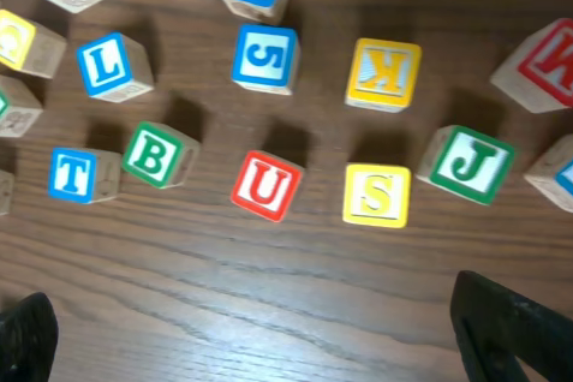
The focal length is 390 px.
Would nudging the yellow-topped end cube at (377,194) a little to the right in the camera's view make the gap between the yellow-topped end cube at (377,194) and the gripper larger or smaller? Larger.
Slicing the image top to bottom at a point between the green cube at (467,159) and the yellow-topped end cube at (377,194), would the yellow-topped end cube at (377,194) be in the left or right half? Left.
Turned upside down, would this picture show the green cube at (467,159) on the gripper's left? Yes.
